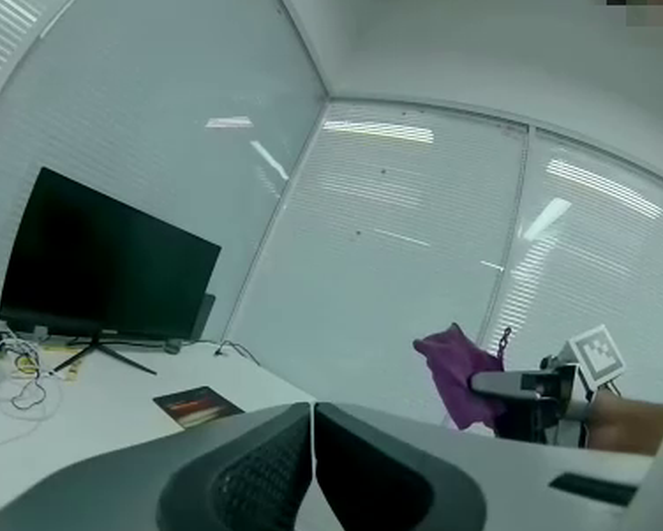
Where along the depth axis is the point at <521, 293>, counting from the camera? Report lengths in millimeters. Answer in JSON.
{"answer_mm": 999}
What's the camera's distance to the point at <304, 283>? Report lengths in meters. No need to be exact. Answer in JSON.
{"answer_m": 1.31}
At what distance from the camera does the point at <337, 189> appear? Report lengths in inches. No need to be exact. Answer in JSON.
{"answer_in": 54}
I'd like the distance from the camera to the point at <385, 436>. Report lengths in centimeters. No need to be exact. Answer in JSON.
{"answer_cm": 7}
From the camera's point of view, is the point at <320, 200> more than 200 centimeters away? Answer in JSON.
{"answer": false}
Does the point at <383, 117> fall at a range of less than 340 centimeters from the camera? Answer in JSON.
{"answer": true}
